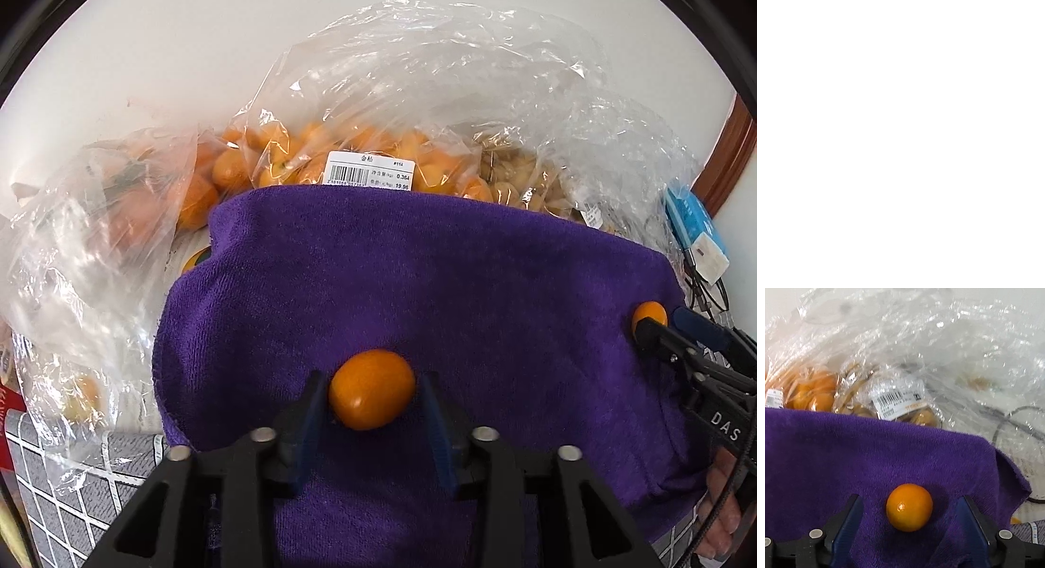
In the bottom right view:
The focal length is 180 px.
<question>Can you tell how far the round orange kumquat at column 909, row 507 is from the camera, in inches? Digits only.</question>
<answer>4.6</answer>
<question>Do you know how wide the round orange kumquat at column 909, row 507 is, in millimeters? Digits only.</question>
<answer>32</answer>
